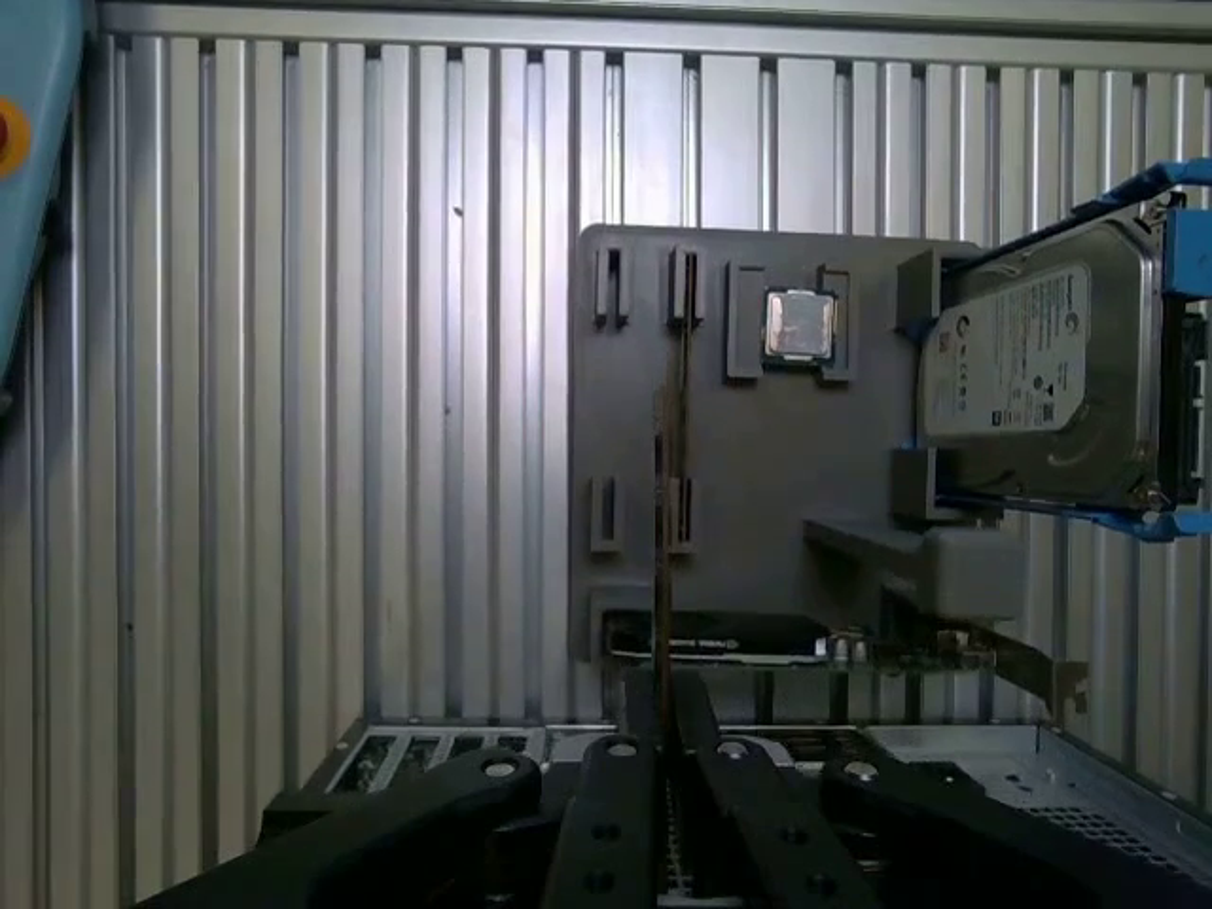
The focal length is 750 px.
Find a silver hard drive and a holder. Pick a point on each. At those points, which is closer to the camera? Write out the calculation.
Silver hard drive: at (1042, 362), depth ≈ 27.7 cm
Holder: at (758, 493), depth ≈ 37.0 cm
Depths: 27.7 < 37.0
Closer: silver hard drive
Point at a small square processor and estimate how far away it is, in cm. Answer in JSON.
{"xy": [800, 328], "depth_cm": 35.8}
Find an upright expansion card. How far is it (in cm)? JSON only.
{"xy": [758, 650], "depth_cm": 29.9}
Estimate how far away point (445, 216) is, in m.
0.366
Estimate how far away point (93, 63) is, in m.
0.354
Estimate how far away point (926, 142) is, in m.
0.379
